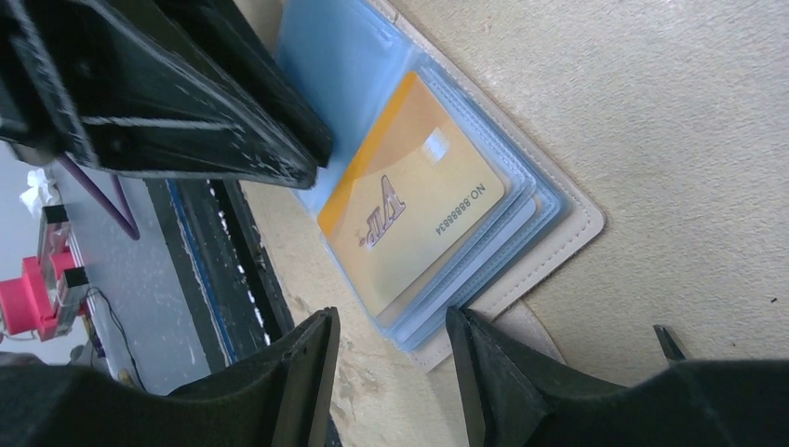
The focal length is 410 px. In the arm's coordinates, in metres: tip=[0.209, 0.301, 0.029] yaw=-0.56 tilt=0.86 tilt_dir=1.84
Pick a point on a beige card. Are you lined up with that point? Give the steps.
Beige card: pixel (420, 186)
Spot straight below the gripper: (409, 294)
Offset right in the picture ≈ 0.004 m
Offset up in the picture ≈ 0.041 m
Picture right, in the arm's axes = (cos(yaw), sin(yaw)) = (cos(-0.56), sin(-0.56)) = (0.847, -0.531)
Picture up, in the arm's axes = (-sin(yaw), cos(yaw)) = (0.531, 0.847)
Move = offset right * picture right + offset up * picture up = 0.004 * (0.847, -0.531) + 0.041 * (0.531, 0.847) = (0.025, 0.033) m
Goal = tip + move = (0.209, 0.301) + (0.025, 0.033) = (0.234, 0.334) m
Length of the move = sqrt(0.025^2 + 0.033^2) = 0.041 m
Lined up (within 0.02 m)? 0.041 >= 0.02, so no
